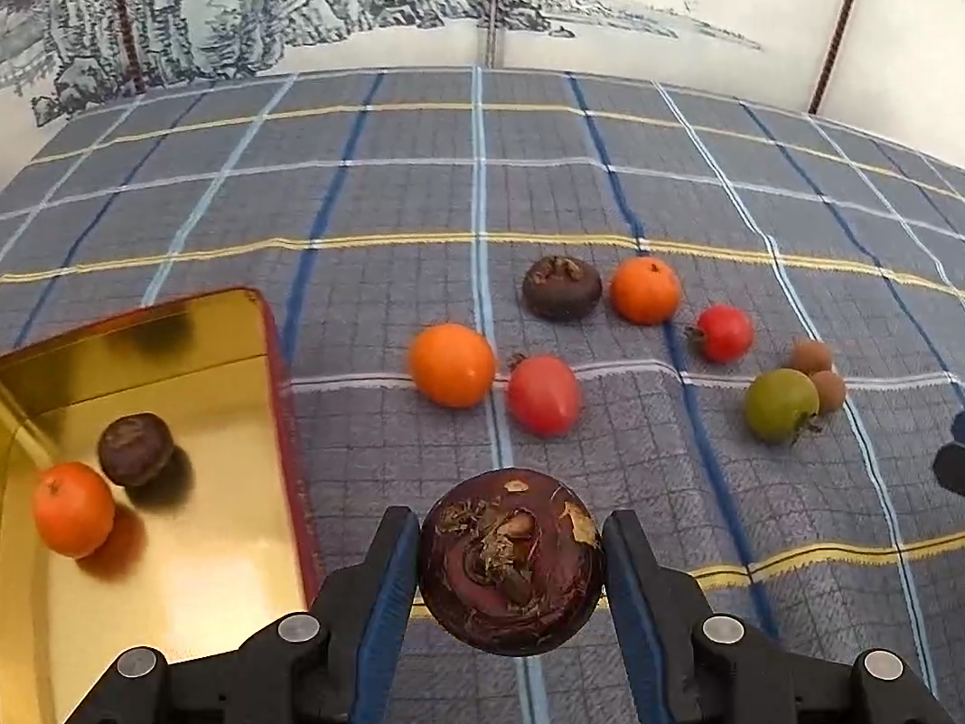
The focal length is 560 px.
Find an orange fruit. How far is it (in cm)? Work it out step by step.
Position in the image: (453, 365)
Edges: (406, 361), (496, 370)
Size in the image = sqrt((496 - 406)^2 + (370 - 361)^2) = 90 px
Physical size ≈ 4.0 cm
Distance from the camera = focal length * physical size / size in the image = 560 * 4.0 / 90 = 24.9 cm
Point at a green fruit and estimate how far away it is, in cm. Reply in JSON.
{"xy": [780, 404], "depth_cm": 23.7}
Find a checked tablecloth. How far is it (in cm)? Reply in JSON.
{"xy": [823, 508], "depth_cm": 22.9}
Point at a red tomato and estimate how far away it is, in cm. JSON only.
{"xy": [545, 395], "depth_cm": 23.5}
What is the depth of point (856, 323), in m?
0.32
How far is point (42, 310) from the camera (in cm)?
27.8
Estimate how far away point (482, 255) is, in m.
0.33
